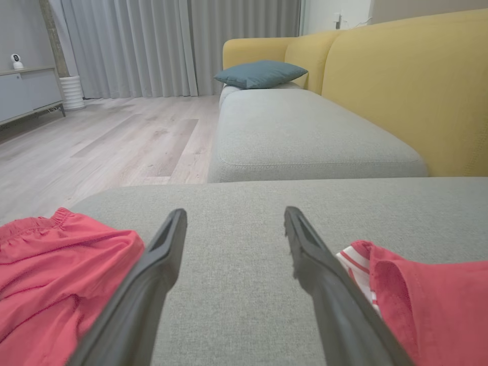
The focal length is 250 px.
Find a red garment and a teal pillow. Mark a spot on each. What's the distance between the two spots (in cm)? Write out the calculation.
Red garment: pixel (41, 268), depth: about 24.3 cm
Teal pillow: pixel (262, 74), depth: about 156.4 cm
Difference in the image plane: about 91.3 cm
Depth difference = 156.4 - 24.3 = 132.1 cm
Straight-line distance = sqrt(difference in the image plane^2 + depth difference^2) = sqrt(91.3^2 + 132.1^2) = 160.6 cm
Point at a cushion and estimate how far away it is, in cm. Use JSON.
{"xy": [289, 136], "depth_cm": 68.4}
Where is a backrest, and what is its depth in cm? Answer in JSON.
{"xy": [448, 77], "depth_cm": 59.3}
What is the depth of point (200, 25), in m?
3.186
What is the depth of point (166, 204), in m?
0.386
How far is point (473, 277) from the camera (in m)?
0.180
